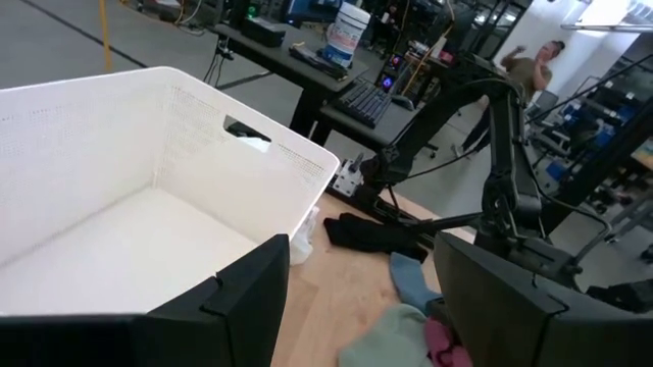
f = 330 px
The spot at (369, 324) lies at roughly 22 in from the camera.
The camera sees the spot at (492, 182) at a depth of 20 in.
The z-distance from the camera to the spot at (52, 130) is 14 in.
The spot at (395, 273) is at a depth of 26 in.
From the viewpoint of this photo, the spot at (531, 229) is 18 in away.
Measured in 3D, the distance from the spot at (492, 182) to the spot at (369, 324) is 12 in.
